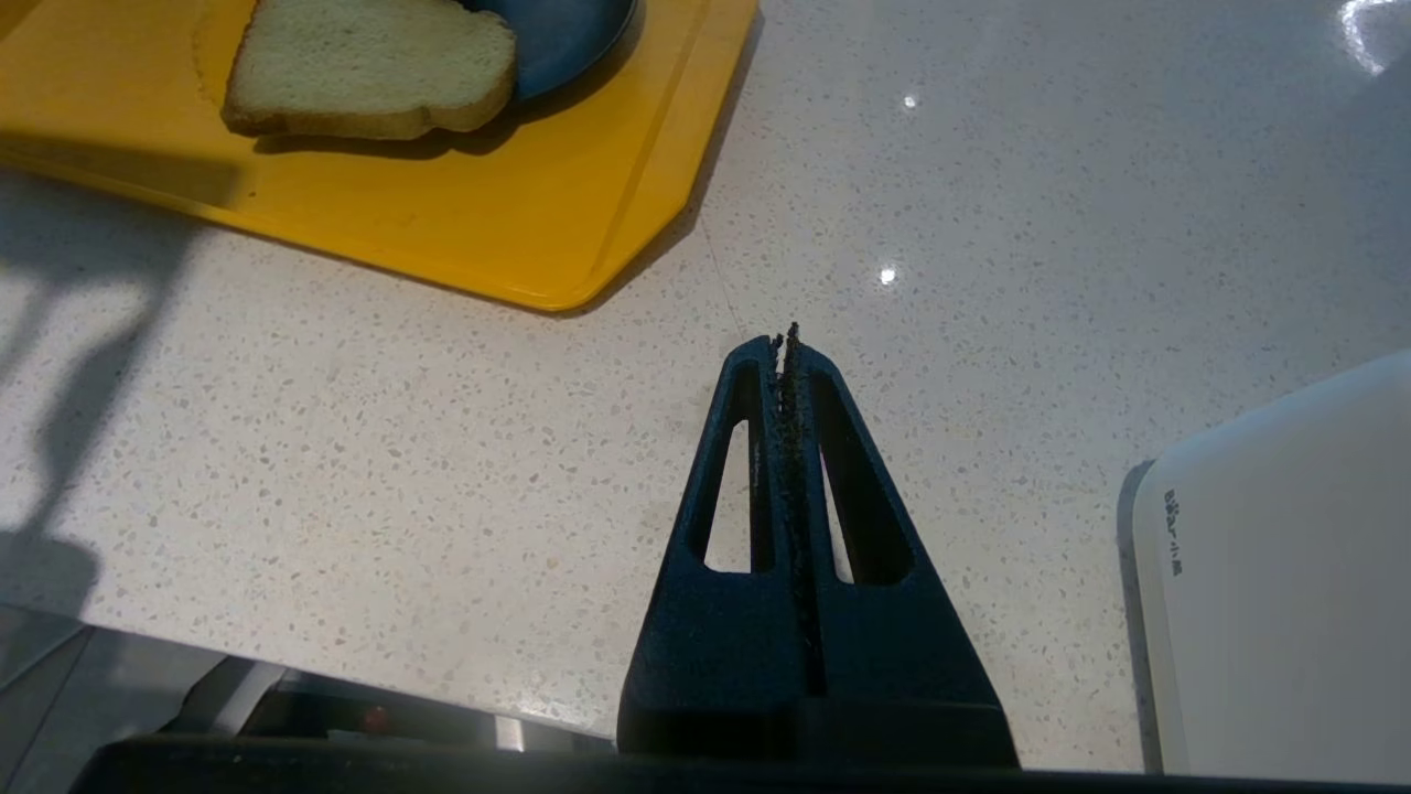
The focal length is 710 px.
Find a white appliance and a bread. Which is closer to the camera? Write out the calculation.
White appliance: at (1271, 505), depth ~ 24.0 cm
Bread: at (355, 67), depth ~ 33.4 cm
Comparison: 24.0 < 33.4
Closer to the camera: white appliance
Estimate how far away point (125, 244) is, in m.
0.331
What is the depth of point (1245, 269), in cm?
37.1
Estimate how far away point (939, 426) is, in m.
0.322
